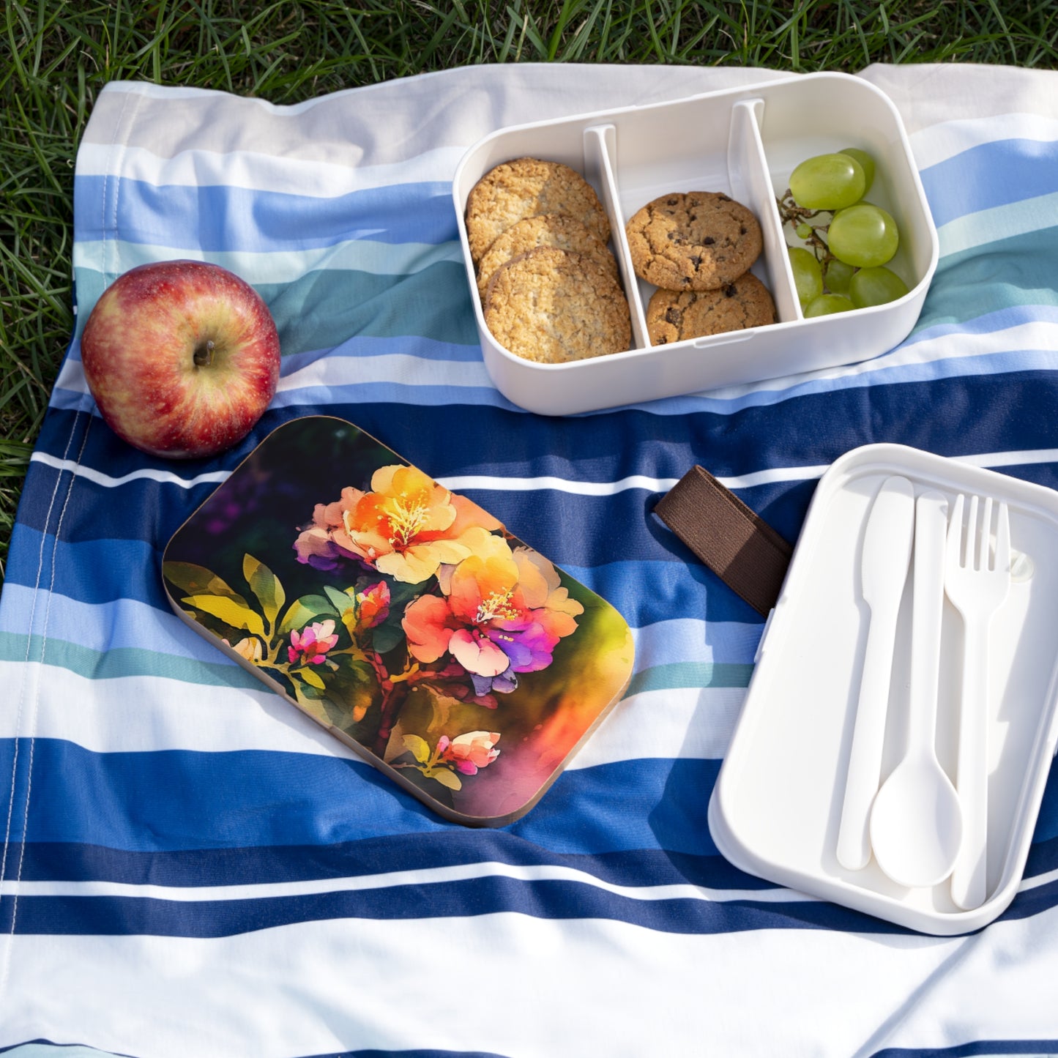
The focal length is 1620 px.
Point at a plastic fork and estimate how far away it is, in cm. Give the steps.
Location: (976, 610)
Edges: (969, 908), (976, 498)
Apparent span = √((976 - 969)² + (908 - 498)²) = 410 px
Real span ≈ 14.7 cm
Distance = focal length · real span / apparent span = 1620 · 14.7 / 410 = 58.1 cm
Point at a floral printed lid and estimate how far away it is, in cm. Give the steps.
Location: (401, 619)
Edges: (214, 492), (582, 739)
Apparent span = √((582 - 214)² + (739 - 492)²) = 443 px
Real span ≈ 16.8 cm
Distance = focal length · real span / apparent span = 1620 · 16.8 / 443 = 61.4 cm
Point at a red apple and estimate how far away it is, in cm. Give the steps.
Location: (180, 358)
Edges: (125, 273), (237, 440)
Apparent span = √((237 - 125)² + (440 - 273)²) = 201 px
Real span ≈ 7.6 cm
Distance = focal length · real span / apparent span = 1620 · 7.6 / 201 = 61.3 cm
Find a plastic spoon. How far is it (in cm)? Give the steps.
Location: (918, 774)
Edges: (912, 884), (931, 491)
Apparent span = √((931 - 912)² + (884 - 491)²) = 393 px
Real span ≈ 13.9 cm
Distance = focal length · real span / apparent span = 1620 · 13.9 / 393 = 57.3 cm
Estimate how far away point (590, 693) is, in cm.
60.0
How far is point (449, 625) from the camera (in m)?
0.611
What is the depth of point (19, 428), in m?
0.672
